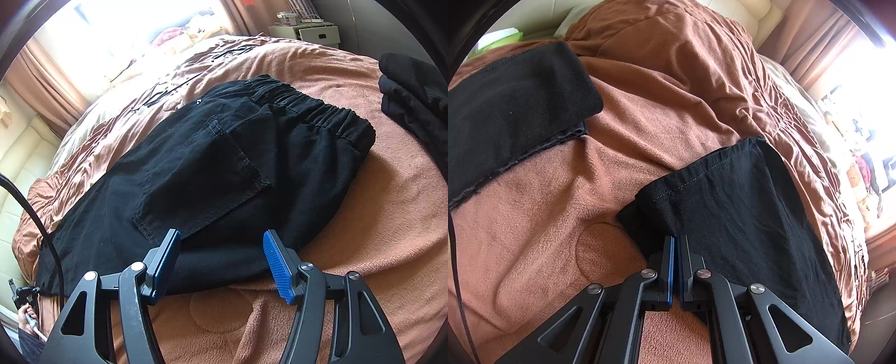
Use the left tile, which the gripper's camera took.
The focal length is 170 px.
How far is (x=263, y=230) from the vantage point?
0.139 m

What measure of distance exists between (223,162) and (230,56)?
0.441m

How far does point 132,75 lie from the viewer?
1.028 meters

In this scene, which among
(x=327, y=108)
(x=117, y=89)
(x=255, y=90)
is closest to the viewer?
(x=327, y=108)

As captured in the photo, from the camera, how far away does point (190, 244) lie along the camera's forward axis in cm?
15.9

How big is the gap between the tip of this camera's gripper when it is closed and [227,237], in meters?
0.021

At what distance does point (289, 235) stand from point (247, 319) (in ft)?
0.263

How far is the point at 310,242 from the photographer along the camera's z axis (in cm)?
13.5

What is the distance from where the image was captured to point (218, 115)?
8.21 inches

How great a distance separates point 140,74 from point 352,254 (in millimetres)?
1443

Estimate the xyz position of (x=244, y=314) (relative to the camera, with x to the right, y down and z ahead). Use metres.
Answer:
(0.020, 0.105, 0.123)

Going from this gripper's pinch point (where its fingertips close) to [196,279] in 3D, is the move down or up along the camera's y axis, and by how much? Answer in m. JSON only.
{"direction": "down", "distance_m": 0.040}

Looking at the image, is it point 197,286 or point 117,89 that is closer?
point 197,286

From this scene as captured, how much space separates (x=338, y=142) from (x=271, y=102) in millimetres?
103

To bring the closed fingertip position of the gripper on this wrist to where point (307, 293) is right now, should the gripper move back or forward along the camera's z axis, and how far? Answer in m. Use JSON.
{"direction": "back", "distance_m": 0.071}

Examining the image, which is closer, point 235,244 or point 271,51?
point 235,244

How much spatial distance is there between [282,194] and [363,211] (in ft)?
0.275

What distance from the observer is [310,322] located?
4.3cm

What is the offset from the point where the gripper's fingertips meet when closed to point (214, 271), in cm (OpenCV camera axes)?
(-0.6, 3.0, 0.7)

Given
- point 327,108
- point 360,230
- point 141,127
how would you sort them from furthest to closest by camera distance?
point 141,127 > point 327,108 > point 360,230

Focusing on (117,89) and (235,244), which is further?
(117,89)

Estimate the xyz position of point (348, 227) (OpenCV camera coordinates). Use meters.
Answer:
(0.113, 0.033, 0.124)

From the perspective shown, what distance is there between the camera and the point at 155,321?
0.476 feet

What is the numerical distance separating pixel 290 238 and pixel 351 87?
273mm

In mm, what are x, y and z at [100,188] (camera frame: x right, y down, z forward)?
(-262, -5, 321)

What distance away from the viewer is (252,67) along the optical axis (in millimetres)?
285

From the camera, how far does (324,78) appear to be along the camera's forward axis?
22.3 centimetres
